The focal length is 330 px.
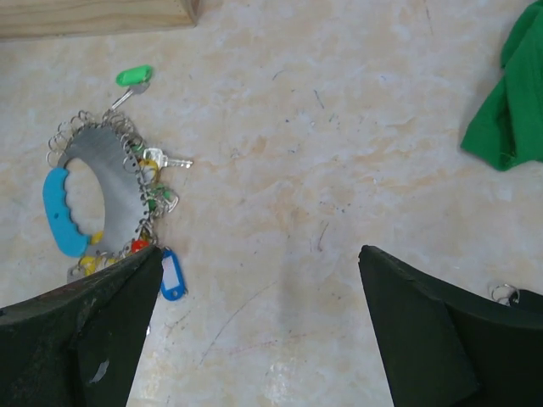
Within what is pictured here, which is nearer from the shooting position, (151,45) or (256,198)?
(256,198)

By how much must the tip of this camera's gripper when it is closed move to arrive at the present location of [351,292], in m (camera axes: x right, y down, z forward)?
(0.072, 0.052, 0.132)

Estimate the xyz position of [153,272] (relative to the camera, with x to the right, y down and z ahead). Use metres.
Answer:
(-0.048, 0.027, 0.135)

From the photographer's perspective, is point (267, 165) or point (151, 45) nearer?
point (267, 165)

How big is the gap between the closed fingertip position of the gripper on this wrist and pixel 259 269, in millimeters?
158

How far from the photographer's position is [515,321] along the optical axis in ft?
0.206

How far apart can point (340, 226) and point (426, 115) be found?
0.133 m

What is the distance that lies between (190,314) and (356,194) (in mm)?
188

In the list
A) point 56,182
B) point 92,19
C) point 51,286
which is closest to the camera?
point 51,286

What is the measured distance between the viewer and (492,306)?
8.0 centimetres

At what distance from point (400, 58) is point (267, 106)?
0.141 m

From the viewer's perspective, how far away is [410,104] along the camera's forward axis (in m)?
0.315

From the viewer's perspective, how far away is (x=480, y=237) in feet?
0.887

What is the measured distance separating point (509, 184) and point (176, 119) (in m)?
0.329

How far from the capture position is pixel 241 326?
0.959ft

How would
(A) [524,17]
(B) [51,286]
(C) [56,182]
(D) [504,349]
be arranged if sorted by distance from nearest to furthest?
(D) [504,349] → (A) [524,17] → (B) [51,286] → (C) [56,182]

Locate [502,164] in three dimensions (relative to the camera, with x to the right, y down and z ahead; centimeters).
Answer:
(19.3, -3.4, 27.4)

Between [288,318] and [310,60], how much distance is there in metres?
0.262

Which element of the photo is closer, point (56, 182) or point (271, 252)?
point (271, 252)

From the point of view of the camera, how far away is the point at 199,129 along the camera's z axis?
0.358 meters

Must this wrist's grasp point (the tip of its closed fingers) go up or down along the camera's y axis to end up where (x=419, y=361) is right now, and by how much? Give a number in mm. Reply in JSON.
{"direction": "down", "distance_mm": 24}

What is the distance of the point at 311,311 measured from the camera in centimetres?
28.3

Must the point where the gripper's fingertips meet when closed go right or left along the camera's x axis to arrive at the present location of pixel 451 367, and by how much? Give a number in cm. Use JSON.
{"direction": "right", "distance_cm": 4.6}

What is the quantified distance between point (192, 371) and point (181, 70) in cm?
32.0

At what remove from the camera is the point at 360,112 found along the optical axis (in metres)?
0.324

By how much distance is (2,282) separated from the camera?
1.176 feet

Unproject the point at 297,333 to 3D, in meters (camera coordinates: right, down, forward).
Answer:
(0.022, 0.108, 0.281)
